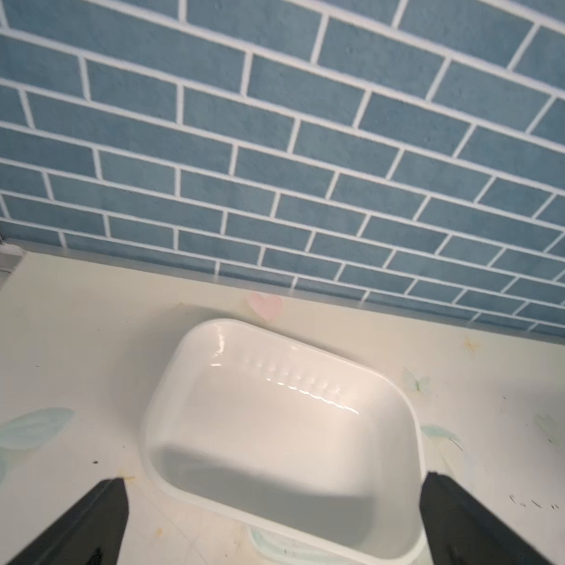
Straight-line distance, gripper fingertips to the storage box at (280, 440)? Reply in plain English.
Approximately 0.256m.
